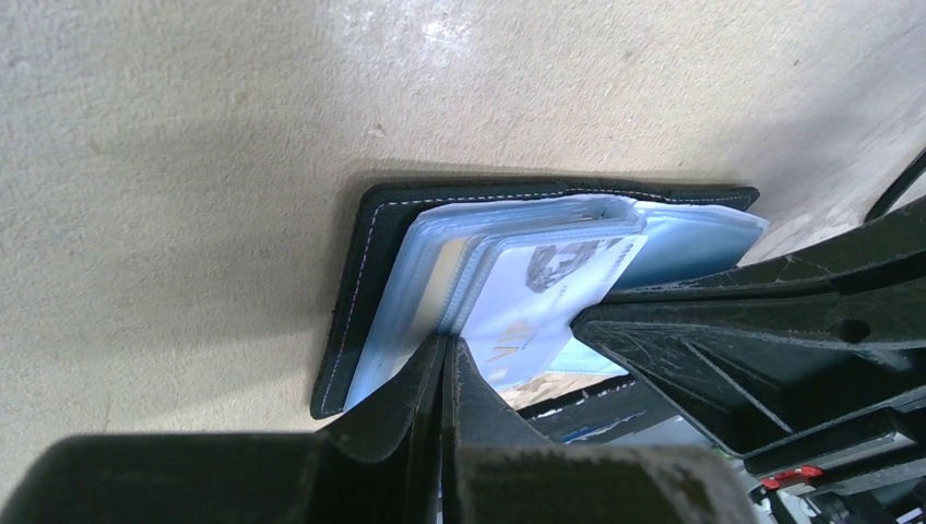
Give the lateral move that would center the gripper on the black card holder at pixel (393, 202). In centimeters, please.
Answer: 0.9 cm to the left
